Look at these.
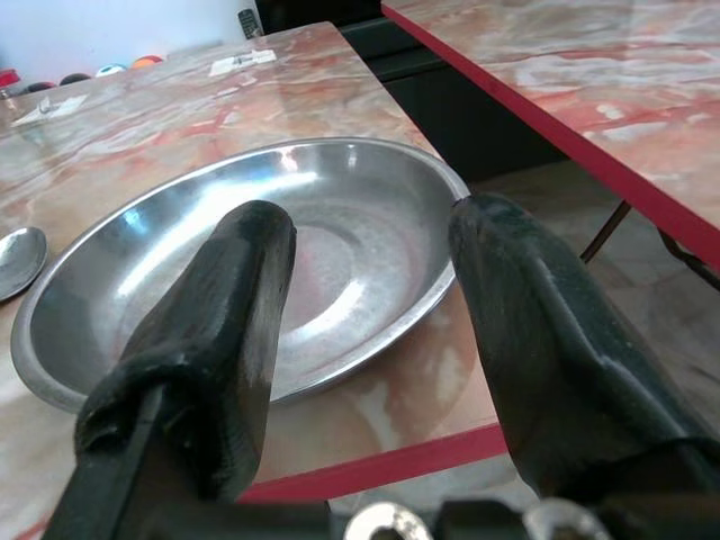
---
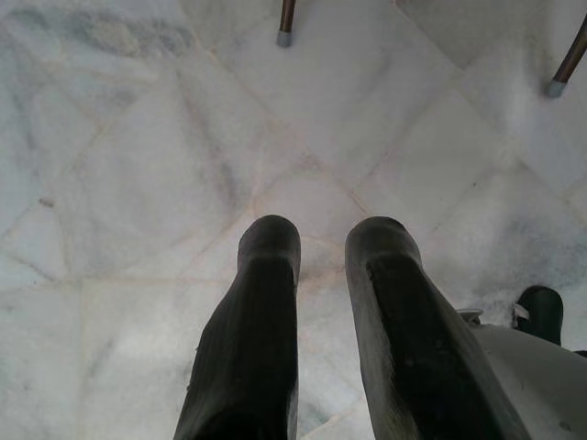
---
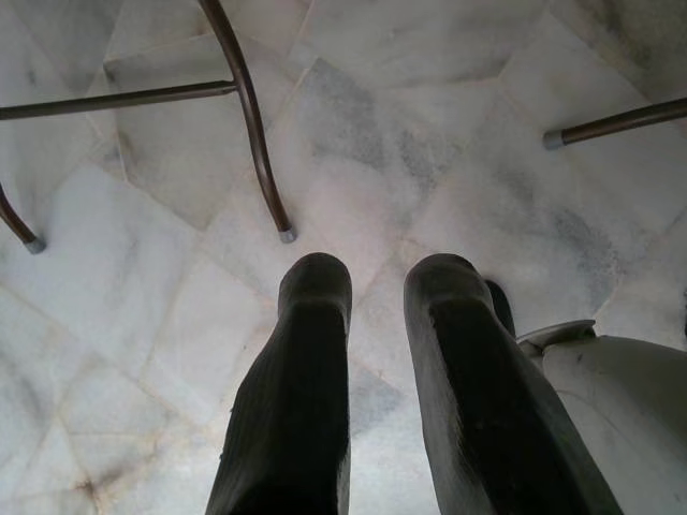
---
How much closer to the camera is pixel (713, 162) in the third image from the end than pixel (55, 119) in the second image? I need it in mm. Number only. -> 473
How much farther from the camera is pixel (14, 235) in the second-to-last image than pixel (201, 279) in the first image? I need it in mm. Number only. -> 637
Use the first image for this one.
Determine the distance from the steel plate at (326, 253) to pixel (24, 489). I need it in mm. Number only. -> 149
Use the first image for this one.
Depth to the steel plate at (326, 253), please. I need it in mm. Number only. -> 227
